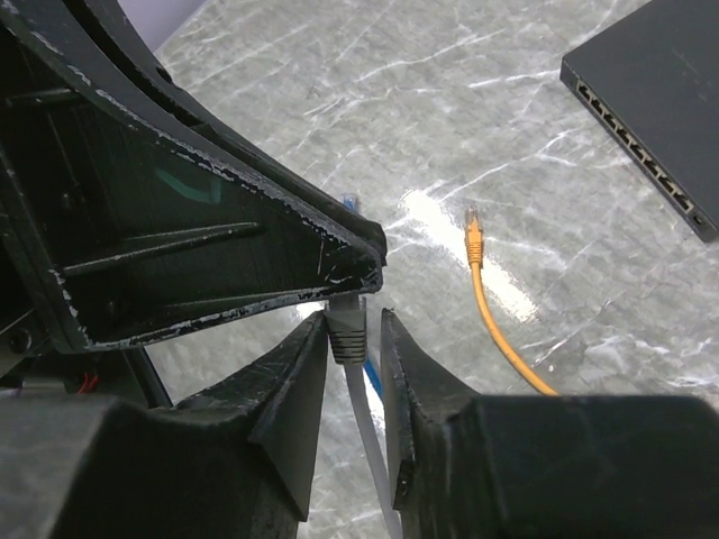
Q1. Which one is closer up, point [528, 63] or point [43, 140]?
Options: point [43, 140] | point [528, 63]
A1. point [43, 140]

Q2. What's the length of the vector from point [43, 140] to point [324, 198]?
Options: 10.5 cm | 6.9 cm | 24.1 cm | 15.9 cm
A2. 6.9 cm

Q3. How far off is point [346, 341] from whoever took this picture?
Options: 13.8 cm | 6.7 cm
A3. 13.8 cm

